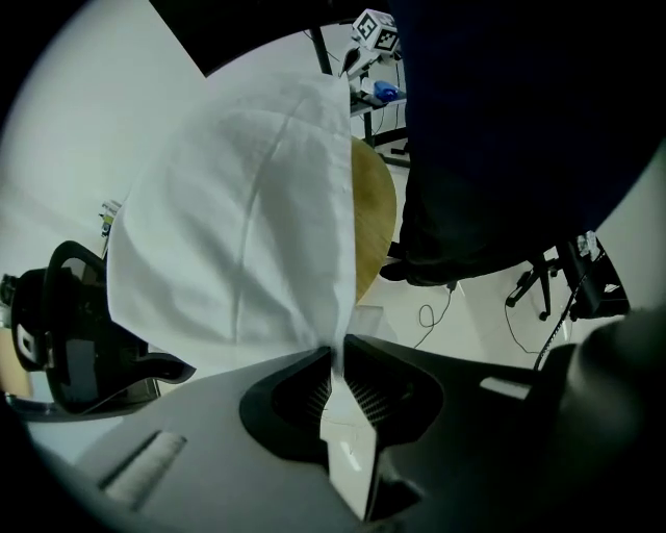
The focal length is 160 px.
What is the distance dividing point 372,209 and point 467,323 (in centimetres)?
96.2

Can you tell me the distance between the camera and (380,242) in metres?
0.233

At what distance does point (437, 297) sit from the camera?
2.599ft

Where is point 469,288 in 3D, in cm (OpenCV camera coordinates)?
(81.0, 16.5, 77.4)

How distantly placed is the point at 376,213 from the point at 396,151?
1341 mm

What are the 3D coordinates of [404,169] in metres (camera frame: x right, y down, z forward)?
(0.543, -0.738, 1.085)

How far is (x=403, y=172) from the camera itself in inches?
42.56

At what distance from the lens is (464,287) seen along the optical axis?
2.558 feet

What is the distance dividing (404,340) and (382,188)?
2.639 feet

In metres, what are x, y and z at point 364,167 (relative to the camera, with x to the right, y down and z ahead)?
(0.057, -0.188, 0.281)

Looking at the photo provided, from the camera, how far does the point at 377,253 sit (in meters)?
0.228

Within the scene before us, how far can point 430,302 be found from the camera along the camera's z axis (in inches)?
31.21

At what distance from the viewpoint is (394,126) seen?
3.732 ft

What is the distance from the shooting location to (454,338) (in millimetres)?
710

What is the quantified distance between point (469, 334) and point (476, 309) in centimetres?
15.4

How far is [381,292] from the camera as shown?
85.7cm
